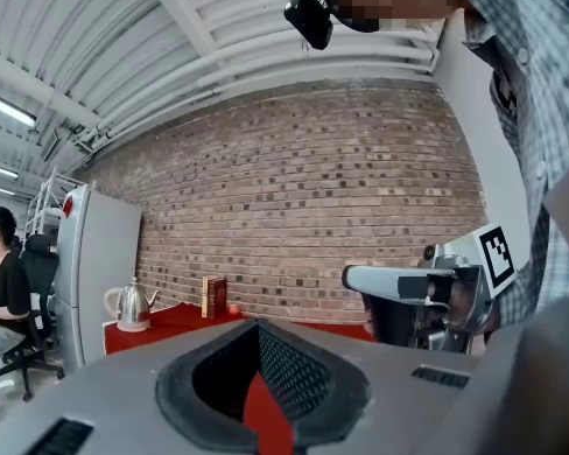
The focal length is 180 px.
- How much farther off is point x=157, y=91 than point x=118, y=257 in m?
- Close to 0.151 m.
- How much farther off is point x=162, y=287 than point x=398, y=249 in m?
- Close to 0.181 m.
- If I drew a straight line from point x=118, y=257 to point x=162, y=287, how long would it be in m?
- approx 0.431 m
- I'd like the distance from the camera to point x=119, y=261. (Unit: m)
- 0.978 m from the camera.
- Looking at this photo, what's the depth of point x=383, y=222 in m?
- About 0.982 m.
